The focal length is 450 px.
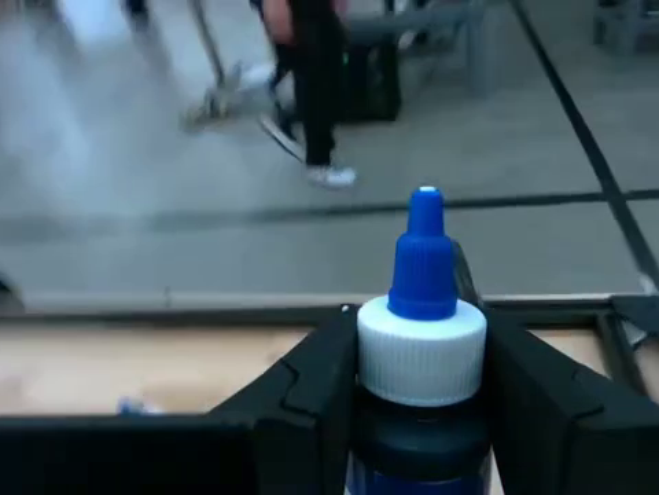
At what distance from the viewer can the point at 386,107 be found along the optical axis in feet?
9.178

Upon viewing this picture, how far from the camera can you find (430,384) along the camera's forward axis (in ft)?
0.270

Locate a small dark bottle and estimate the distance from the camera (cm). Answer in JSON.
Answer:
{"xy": [422, 345], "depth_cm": 8.1}

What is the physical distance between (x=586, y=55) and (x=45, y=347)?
358.3 cm

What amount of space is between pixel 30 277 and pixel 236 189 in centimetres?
107.8

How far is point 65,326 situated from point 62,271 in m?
2.022

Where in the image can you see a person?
[312, 83]

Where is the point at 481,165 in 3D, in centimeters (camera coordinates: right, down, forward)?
(76.6, -41.2, 219.7)

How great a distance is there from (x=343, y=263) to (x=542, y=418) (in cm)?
182.2

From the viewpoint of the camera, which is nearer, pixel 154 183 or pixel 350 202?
pixel 350 202

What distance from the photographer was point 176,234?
2.346 metres

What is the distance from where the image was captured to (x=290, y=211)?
2293mm

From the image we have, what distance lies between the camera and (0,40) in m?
5.421

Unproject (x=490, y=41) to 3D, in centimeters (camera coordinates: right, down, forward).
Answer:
(131.6, -167.2, 353.2)

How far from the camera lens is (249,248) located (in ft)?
6.945

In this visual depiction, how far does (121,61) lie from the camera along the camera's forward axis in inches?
205.89

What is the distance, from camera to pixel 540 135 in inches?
90.37

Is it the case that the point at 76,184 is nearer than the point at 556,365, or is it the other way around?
the point at 556,365

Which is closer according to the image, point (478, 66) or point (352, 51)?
point (352, 51)
